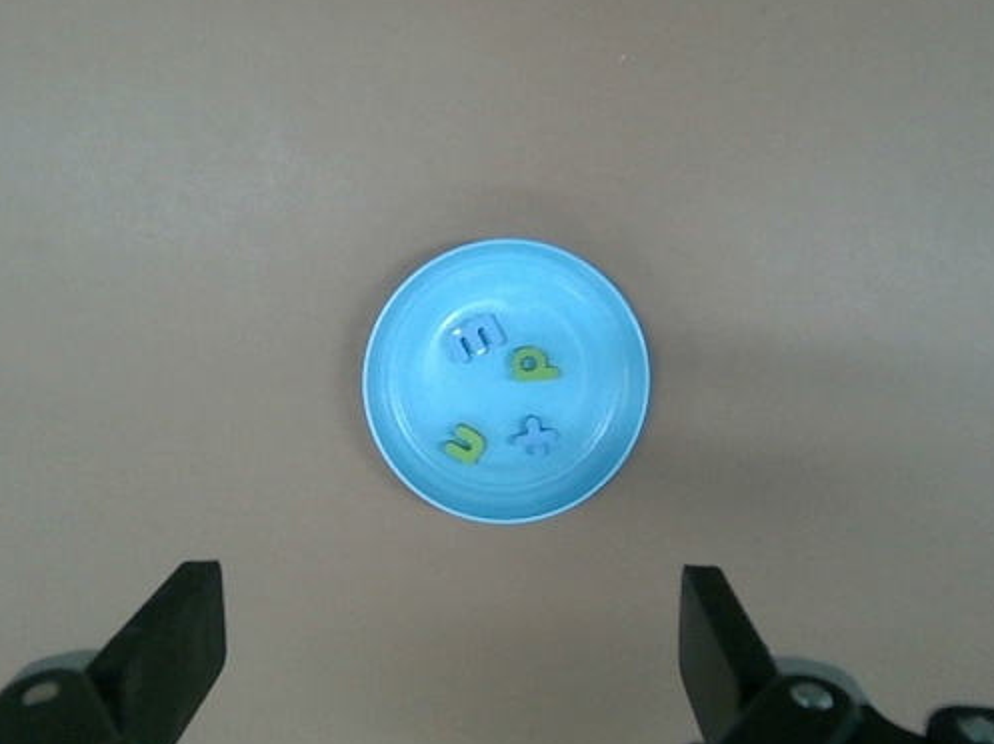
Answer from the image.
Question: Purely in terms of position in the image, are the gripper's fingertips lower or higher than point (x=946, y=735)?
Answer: Higher.

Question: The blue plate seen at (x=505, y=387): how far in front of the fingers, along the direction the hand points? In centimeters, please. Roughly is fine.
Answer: About 40 centimeters.

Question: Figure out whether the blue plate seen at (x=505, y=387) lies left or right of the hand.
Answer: Right.

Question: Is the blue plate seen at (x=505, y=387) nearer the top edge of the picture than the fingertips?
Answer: Yes.

